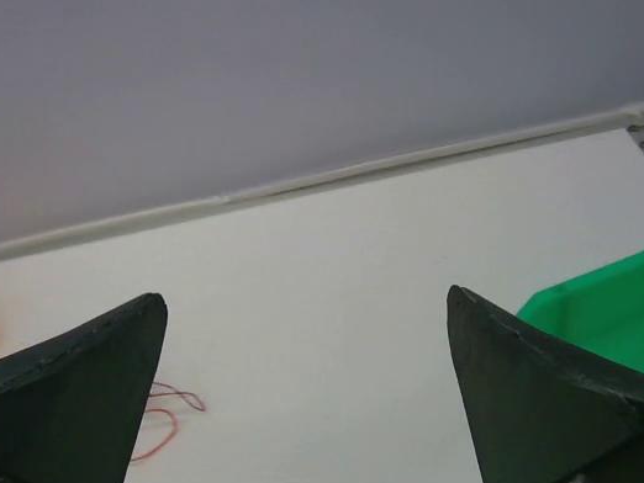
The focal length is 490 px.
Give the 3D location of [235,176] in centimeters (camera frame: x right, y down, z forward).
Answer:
(-11.3, -8.4, 63.6)

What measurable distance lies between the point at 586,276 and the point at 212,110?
42.3cm

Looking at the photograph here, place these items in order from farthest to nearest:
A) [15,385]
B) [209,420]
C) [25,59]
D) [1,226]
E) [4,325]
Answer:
[1,226], [4,325], [25,59], [209,420], [15,385]

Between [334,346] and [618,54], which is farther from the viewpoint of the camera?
[618,54]

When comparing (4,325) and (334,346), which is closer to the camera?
(334,346)

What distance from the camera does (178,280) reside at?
560 millimetres

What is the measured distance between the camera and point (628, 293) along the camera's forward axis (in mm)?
349

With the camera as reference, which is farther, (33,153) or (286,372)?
(33,153)

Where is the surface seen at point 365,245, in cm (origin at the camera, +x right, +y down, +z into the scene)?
(4.6, 0.4, 51.3)

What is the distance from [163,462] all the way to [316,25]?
17.09 inches

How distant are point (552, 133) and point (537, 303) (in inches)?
11.81

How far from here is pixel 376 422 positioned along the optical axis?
0.384m

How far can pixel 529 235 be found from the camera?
0.461 m

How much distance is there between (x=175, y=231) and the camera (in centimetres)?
62.1

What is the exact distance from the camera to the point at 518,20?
0.487 meters

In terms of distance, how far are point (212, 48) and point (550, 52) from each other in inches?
14.07

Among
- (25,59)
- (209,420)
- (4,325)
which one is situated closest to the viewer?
(209,420)

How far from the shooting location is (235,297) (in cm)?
51.7

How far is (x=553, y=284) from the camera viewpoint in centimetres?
42.0

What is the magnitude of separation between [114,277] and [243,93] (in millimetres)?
274

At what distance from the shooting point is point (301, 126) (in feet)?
1.903

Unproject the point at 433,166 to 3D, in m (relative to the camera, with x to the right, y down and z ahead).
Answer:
(0.133, -0.089, 0.581)

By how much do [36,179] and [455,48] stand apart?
54.7 centimetres
